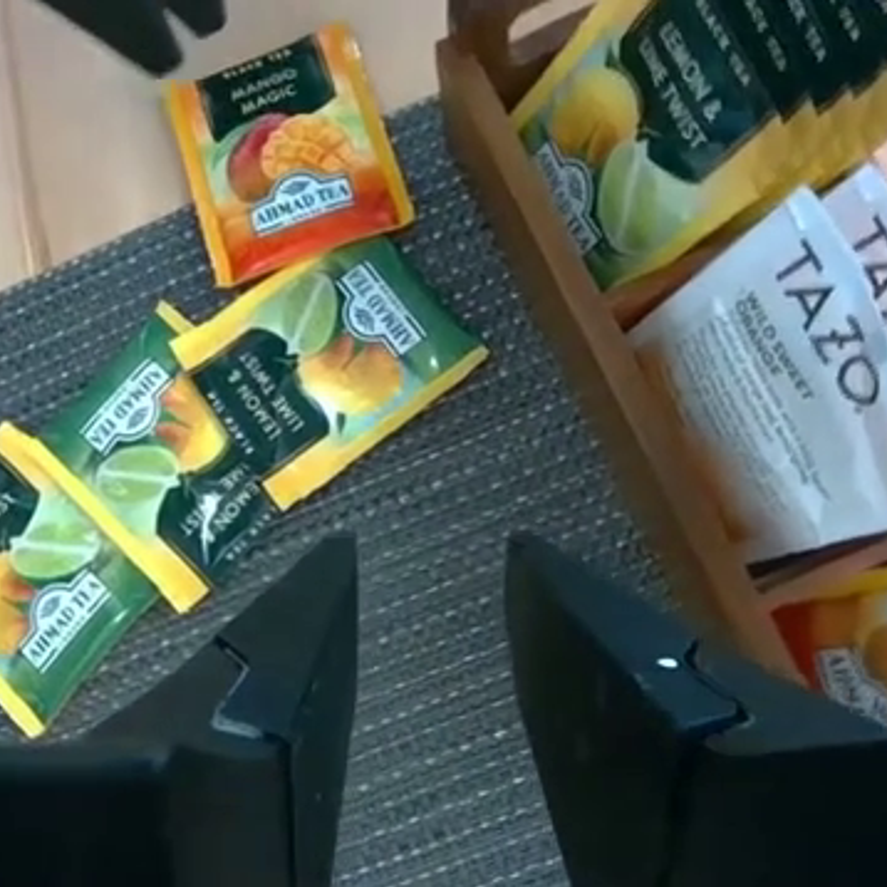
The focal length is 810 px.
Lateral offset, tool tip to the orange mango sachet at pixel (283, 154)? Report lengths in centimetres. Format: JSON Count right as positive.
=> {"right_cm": -3.8}
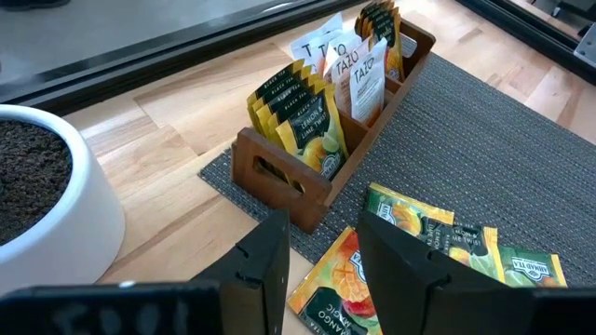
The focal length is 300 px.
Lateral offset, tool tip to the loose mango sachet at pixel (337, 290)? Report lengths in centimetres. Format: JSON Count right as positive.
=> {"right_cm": 1.5}
